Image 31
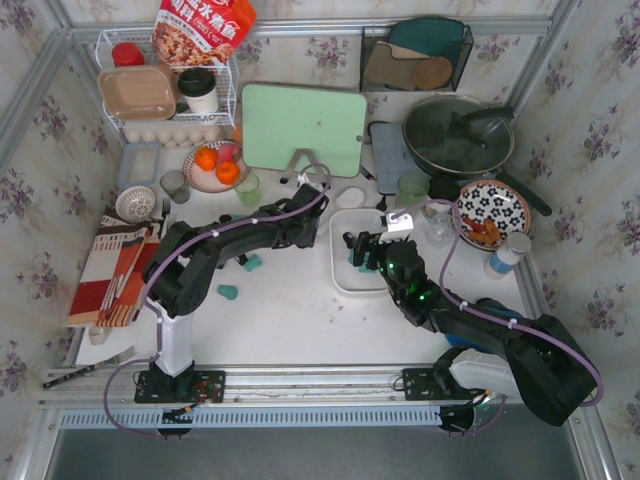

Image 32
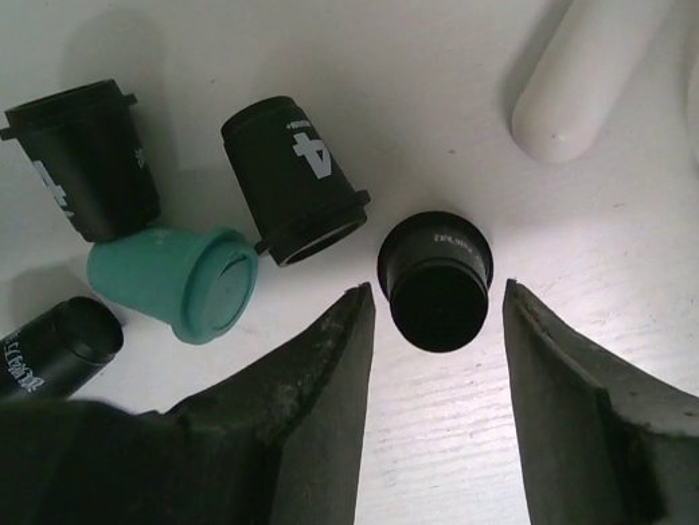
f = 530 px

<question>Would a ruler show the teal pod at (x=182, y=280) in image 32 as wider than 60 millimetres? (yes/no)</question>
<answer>no</answer>
